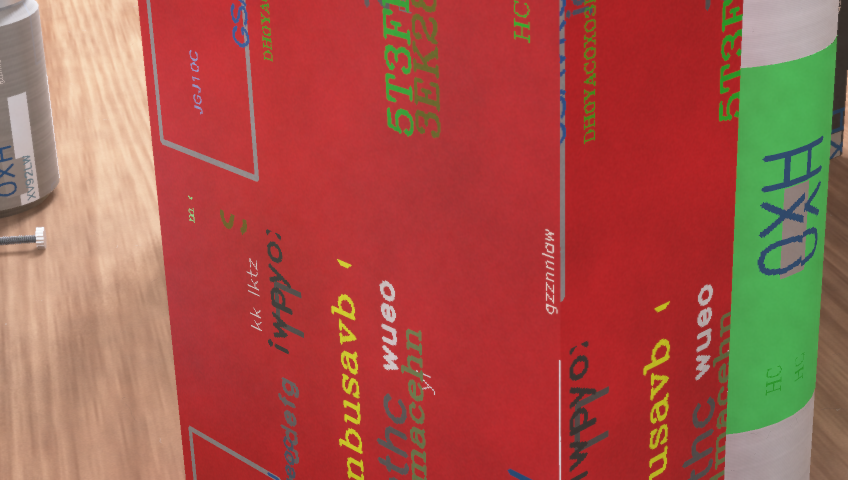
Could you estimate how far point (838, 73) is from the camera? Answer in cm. ~79.7 cm.
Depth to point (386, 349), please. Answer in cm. ~43.3 cm.
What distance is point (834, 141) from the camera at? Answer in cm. ~81.0 cm.
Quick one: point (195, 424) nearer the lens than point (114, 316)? Yes.
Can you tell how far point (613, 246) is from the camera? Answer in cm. ~38.7 cm.
